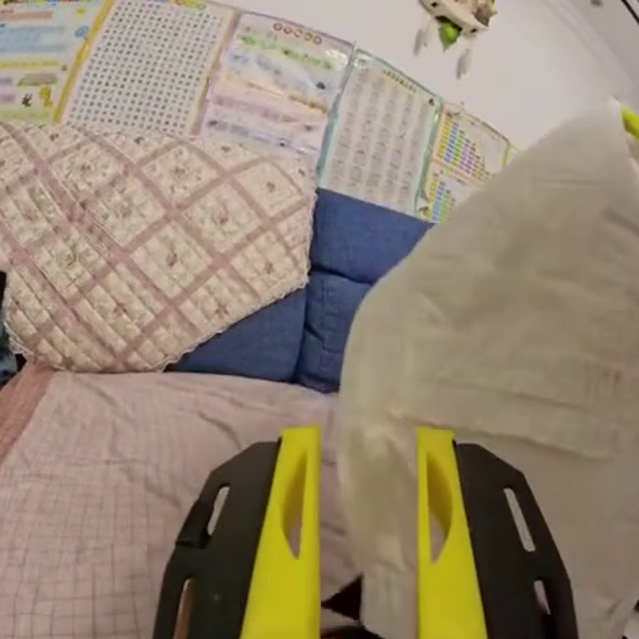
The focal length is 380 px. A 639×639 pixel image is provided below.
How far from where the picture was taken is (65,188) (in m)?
1.15

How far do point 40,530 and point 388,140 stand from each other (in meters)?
2.40

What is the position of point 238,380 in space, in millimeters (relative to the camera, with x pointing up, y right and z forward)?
(-201, -285, 1323)

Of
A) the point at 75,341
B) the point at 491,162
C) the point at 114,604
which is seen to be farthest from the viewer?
the point at 491,162

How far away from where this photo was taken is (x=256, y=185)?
142.4 cm

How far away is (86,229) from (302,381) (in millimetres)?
949

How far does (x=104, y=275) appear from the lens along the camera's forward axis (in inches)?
44.50

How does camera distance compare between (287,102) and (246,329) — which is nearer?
(246,329)

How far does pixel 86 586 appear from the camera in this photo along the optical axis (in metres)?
0.38

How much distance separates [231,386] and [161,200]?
0.68 m

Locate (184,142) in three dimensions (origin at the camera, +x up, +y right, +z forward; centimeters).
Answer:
(67.9, -50.3, 136.2)

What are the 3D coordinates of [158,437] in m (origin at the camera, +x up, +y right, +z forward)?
(-0.257, -0.390, 0.844)

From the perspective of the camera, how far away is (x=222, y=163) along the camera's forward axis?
138.4 centimetres

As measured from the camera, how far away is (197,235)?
1285mm

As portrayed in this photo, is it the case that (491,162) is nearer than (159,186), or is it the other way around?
(159,186)

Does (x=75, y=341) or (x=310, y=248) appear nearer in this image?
(x=75, y=341)

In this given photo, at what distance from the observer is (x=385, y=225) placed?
172.8cm

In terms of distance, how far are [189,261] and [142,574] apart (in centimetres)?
100.1

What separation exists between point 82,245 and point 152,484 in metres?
0.86

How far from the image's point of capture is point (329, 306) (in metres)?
1.52

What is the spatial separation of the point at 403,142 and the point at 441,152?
0.948 ft

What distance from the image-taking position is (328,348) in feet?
4.83

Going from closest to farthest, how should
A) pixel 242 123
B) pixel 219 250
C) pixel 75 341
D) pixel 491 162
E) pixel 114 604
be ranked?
1. pixel 114 604
2. pixel 75 341
3. pixel 219 250
4. pixel 242 123
5. pixel 491 162
